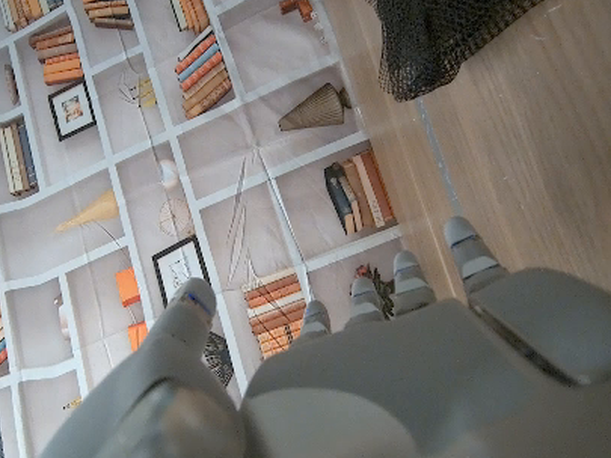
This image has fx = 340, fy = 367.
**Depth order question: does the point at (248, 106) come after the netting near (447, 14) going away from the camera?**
yes

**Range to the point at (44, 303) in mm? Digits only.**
635

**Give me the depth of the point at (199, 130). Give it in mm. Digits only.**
652

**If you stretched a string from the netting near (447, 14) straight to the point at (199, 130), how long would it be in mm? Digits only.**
549

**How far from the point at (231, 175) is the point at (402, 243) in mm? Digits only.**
330

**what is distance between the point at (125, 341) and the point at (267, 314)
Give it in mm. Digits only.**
277

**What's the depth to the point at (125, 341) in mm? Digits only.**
604

